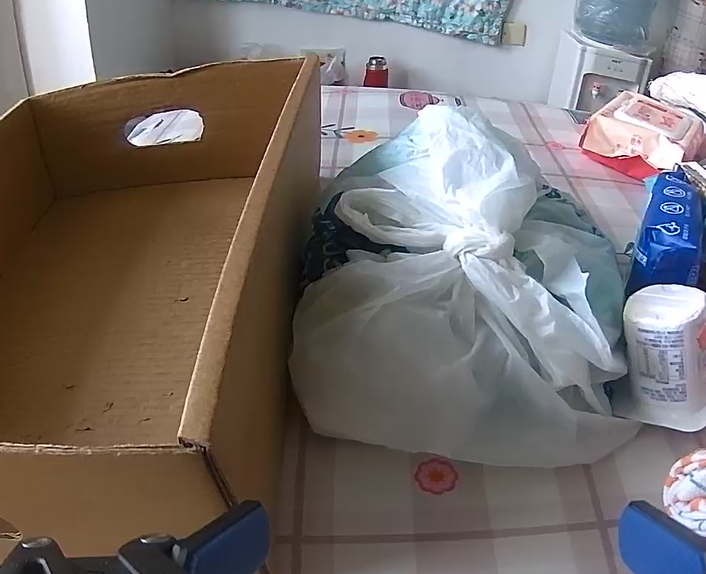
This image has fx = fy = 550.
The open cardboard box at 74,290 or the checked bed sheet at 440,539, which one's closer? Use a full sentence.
From the camera's viewpoint, the closer of the checked bed sheet at 440,539 and the open cardboard box at 74,290 is the checked bed sheet.
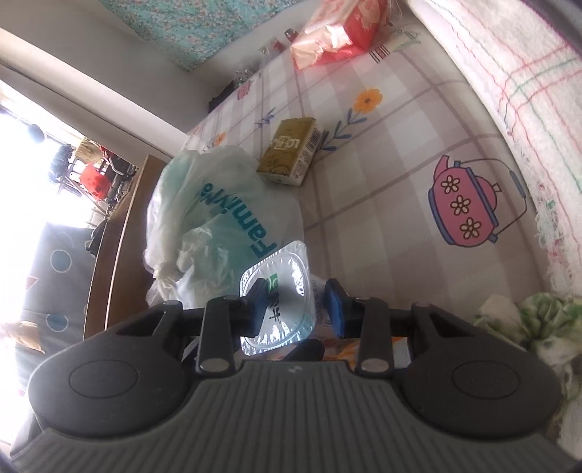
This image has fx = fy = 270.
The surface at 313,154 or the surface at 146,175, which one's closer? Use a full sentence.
From the camera's viewpoint, the closer of the surface at 146,175 and the surface at 313,154 is the surface at 313,154.
